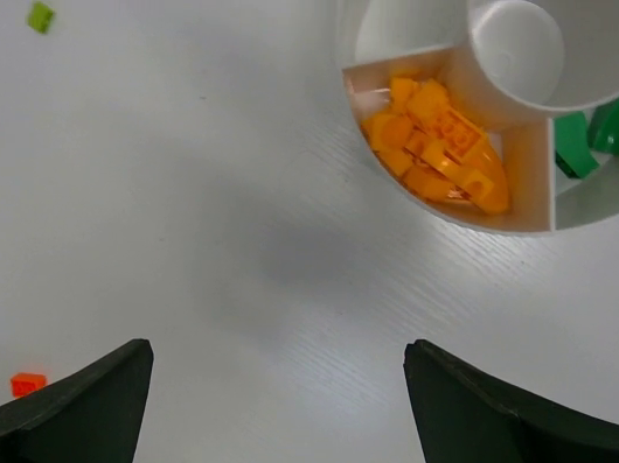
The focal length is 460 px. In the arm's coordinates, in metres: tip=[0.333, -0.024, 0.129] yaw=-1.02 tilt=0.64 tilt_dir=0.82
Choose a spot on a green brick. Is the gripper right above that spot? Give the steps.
Green brick: pixel (41, 27)
Spot straight below the gripper: (325, 262)
Offset right in the picture ≈ -0.178 m
Offset up in the picture ≈ 0.144 m
Picture right, in the arm's axes = (cos(yaw), sin(yaw)) = (cos(-1.02), sin(-1.02)) = (0.523, -0.852)
Picture up, in the arm's axes = (-sin(yaw), cos(yaw)) = (0.852, 0.523)
Move = offset right * picture right + offset up * picture up = -0.178 * (0.523, -0.852) + 0.144 * (0.852, 0.523) = (0.030, 0.227) m
New position = tip + move = (0.333, -0.024) + (0.030, 0.227) = (0.363, 0.203) m
Length of the move = sqrt(0.030^2 + 0.227^2) = 0.229 m
Lined up (within 0.02 m)? 0.229 >= 0.02, so no
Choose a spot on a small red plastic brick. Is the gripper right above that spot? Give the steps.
Small red plastic brick: pixel (23, 383)
Spot straight below the gripper: (325, 262)
Offset right in the picture ≈ -0.229 m
Offset up in the picture ≈ -0.100 m
Picture right, in the arm's axes = (cos(yaw), sin(yaw)) = (cos(-1.02), sin(-1.02)) = (0.523, -0.852)
Picture up, in the arm's axes = (-sin(yaw), cos(yaw)) = (0.852, 0.523)
Move = offset right * picture right + offset up * picture up = -0.229 * (0.523, -0.852) + (-0.100) * (0.852, 0.523) = (-0.205, 0.143) m
New position = tip + move = (0.333, -0.024) + (-0.205, 0.143) = (0.128, 0.119) m
Length of the move = sqrt((-0.205)^2 + 0.143^2) = 0.250 m
Lined up (within 0.02 m)? 0.250 >= 0.02, so no
